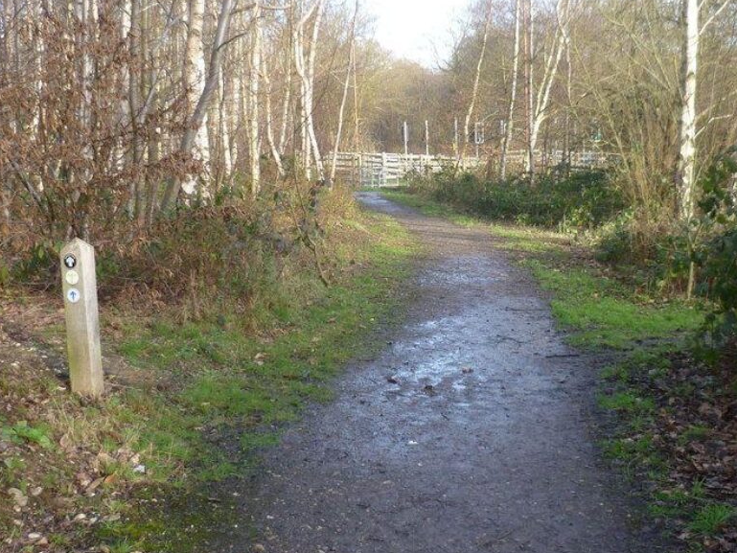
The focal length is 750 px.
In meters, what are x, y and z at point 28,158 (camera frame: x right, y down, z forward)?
(-3.09, -1.08, 6.90)

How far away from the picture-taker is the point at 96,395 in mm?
5651

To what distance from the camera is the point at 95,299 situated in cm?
564

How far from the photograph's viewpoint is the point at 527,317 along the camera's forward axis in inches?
384

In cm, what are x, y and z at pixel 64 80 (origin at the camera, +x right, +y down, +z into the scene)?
(-283, -183, 702)

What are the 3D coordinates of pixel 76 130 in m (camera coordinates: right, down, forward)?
(-2.75, -1.38, 7.11)

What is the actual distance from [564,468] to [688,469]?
2.63 ft

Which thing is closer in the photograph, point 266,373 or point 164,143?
point 266,373

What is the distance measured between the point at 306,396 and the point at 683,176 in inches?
317

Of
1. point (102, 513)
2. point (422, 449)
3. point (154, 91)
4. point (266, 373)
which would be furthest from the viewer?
point (154, 91)

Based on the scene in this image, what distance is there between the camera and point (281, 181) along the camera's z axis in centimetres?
1260

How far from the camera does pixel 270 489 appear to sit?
4.85 m

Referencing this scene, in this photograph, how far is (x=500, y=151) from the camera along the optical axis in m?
26.0

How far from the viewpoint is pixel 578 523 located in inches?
173

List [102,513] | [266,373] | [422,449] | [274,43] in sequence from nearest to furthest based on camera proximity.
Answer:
[102,513] → [422,449] → [266,373] → [274,43]

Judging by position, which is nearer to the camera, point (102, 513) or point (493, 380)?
point (102, 513)

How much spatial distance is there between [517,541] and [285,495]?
1453mm

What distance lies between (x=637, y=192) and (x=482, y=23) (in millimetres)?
20693

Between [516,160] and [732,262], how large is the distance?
2187cm

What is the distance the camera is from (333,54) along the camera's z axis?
20.0m

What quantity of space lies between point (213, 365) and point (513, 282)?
251 inches

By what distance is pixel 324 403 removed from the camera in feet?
21.5

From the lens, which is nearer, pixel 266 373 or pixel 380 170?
pixel 266 373
